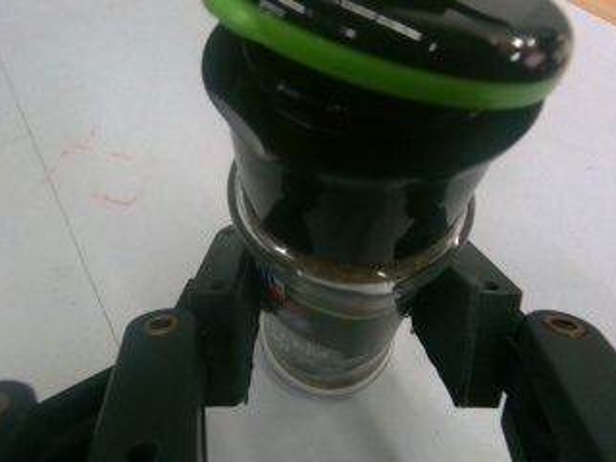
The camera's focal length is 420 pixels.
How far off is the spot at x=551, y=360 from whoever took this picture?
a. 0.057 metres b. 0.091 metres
a. 0.057 metres
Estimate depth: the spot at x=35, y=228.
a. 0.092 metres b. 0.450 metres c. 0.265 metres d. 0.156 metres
d. 0.156 metres
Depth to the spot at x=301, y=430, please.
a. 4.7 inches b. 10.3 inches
a. 4.7 inches
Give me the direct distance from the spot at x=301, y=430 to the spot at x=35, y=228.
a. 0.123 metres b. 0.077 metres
a. 0.123 metres
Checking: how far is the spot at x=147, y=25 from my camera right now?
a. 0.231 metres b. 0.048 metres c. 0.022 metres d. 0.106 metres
a. 0.231 metres
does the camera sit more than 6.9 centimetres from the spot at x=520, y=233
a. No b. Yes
b. Yes
